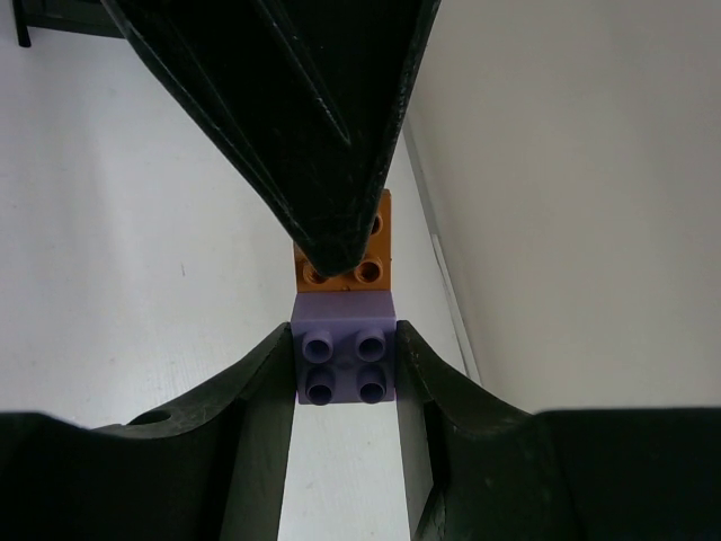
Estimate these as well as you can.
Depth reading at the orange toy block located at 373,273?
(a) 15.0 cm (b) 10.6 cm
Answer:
a
